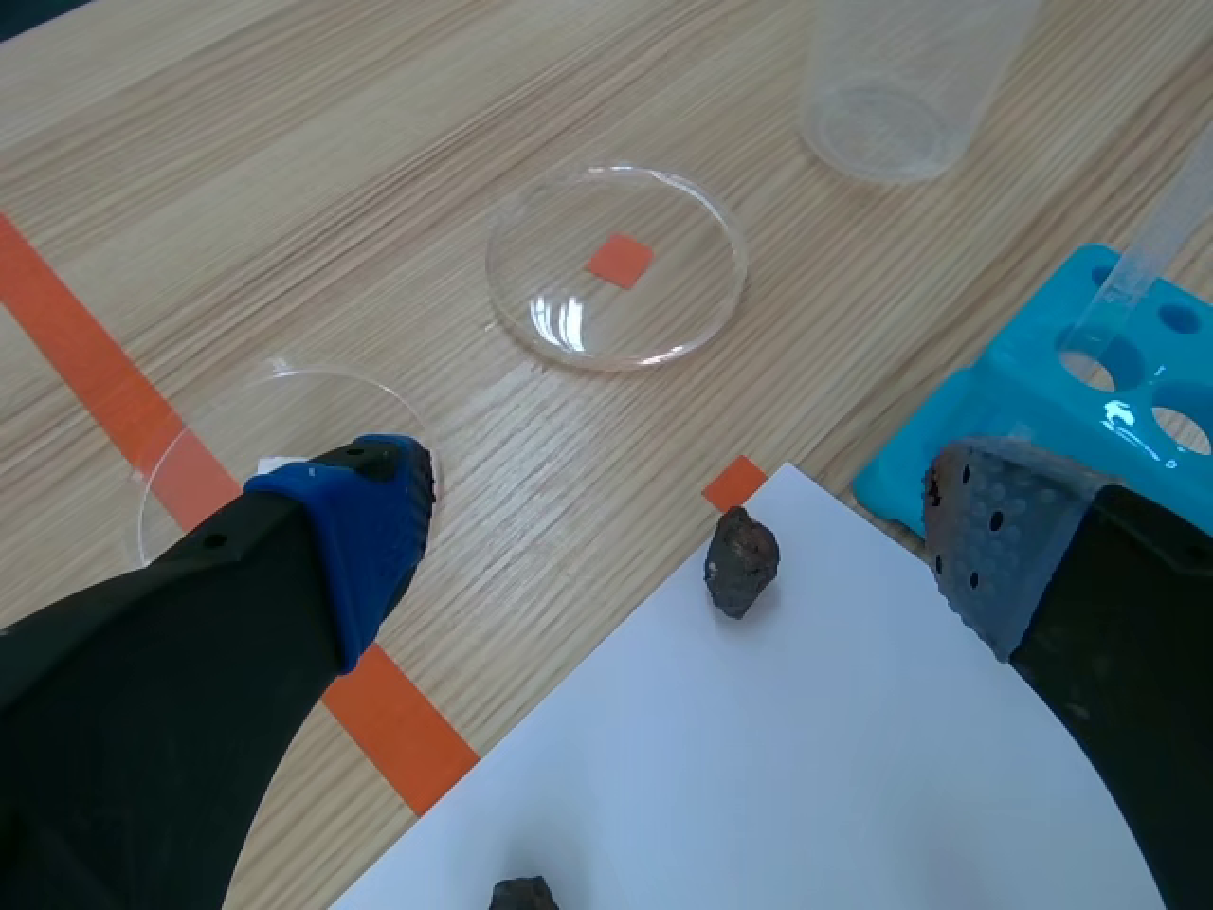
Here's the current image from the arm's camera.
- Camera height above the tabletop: 200mm
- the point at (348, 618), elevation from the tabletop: 106mm
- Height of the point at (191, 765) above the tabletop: 124mm
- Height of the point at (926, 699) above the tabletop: 0mm
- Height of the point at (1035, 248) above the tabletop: 0mm
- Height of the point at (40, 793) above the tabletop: 140mm
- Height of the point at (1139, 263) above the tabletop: 93mm
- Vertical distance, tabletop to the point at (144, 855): 126mm
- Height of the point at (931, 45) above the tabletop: 54mm
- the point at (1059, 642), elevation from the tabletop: 107mm
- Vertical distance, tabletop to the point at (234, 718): 120mm
